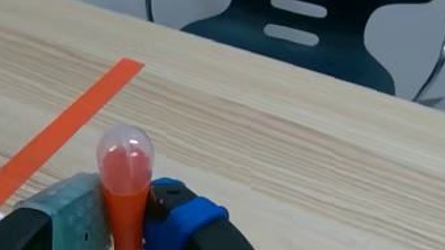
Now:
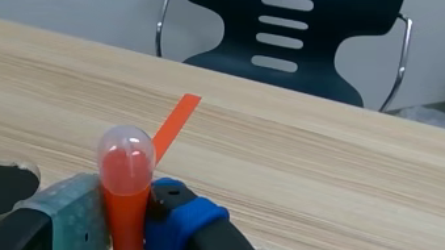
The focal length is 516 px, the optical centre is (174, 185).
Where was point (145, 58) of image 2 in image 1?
[81, 8]
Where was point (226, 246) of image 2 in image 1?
on the gripper
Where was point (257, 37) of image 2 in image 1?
[272, 1]
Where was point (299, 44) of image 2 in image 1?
[323, 11]
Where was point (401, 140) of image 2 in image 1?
[434, 144]
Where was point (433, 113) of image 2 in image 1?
out of view
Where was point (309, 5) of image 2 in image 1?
out of view
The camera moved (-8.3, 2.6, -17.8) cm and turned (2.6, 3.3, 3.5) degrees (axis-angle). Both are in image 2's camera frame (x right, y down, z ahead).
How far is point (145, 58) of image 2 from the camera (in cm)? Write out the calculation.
Same point in image 1: (81, 8)
Lens distortion: small
With the camera's turn undone = (81, 8) rotated by (-2.6, -3.3, -3.5) degrees = (42, 39)
Disparity in x = 42 - 145 = -103 px
Pixels from centre = 42 - 174 = -132 px
Depth = (focal length * move right - pixels from centre * move ahead) / disparity = (516 * (-8.3) - (-132) * (-17.8)) / (-103) = (-4282.8 - 2349.6) / (-103) = -6632.4 / (-103) = 64.4 cm
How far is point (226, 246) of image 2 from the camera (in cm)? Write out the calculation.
Same point in image 1: it moves with the camera, so can't triangulate
Depth ~ 9.1 cm
